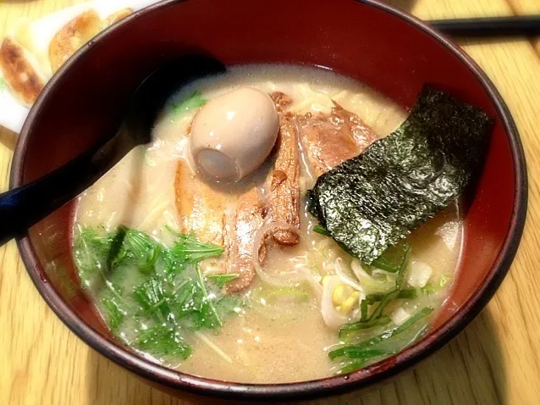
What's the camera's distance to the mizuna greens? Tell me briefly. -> About 33.1 centimetres from the camera.
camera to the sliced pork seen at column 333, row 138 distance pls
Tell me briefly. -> Maybe 37.7 centimetres.
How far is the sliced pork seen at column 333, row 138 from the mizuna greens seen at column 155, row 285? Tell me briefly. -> About 10.9 centimetres, straight-line.
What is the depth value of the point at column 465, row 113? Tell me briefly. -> It's about 33.9 centimetres away.
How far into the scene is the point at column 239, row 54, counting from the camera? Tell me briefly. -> That's 40.2 centimetres.
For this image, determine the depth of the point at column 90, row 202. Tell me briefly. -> It's about 36.5 centimetres away.
